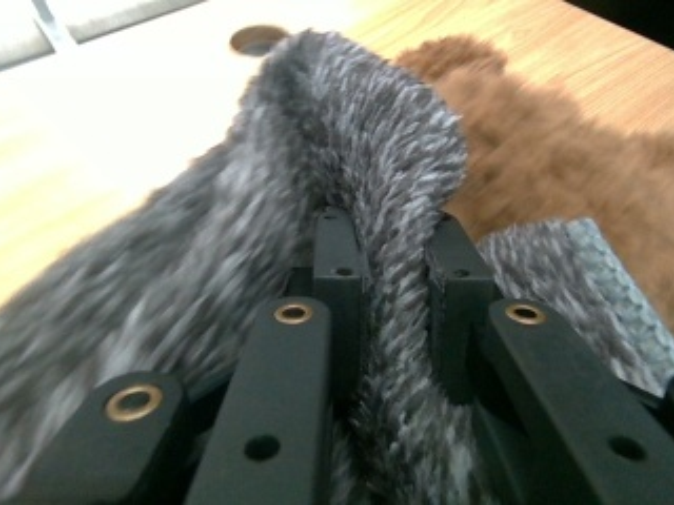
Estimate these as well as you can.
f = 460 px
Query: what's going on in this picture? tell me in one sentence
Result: a black gripper is holding a fold of grey furry fabric above a light tabletop, with a fuzzy brown item nearby.
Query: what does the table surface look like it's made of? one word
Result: wood
Query: How far does the spot at pixel column 188, row 432 sit from the spot at pixel column 371, row 135?
Result: 6.8 centimetres.
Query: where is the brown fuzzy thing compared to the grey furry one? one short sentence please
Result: the brown fuzzy thing is next to the grey furry one, behind it and to the right.
Query: What's the z-distance of the spot at pixel column 371, row 135 from the camera?
Result: 10.0 centimetres.
Query: Determine whether the spot at pixel column 274, row 381 is positioned at a distance of less than 2 centimetres from the camera.
Result: No.
